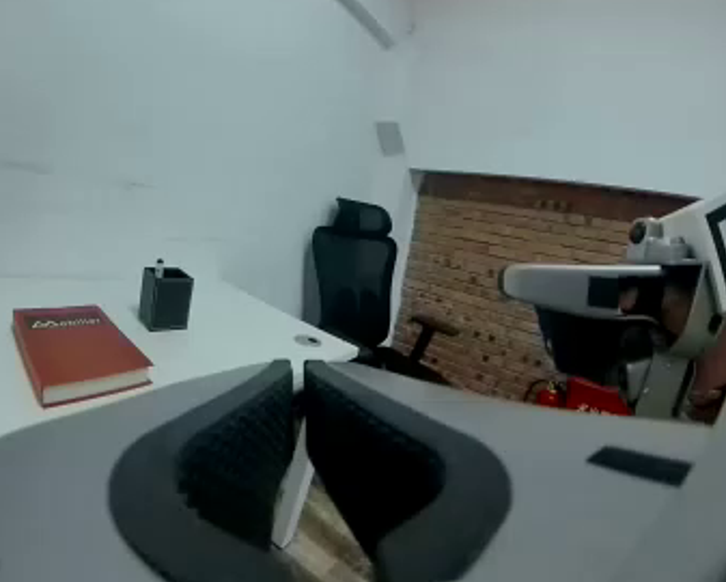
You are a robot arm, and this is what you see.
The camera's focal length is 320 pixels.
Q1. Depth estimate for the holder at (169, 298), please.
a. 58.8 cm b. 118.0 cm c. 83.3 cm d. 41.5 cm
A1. a

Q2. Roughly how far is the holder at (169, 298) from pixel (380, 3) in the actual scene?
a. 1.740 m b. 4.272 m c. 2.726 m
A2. a

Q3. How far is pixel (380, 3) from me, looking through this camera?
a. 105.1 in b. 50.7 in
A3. b

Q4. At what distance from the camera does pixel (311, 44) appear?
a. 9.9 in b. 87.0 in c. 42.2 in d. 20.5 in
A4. c

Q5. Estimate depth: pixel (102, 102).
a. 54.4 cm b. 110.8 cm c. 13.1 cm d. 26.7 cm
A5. a

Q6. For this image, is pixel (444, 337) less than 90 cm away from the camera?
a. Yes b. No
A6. b

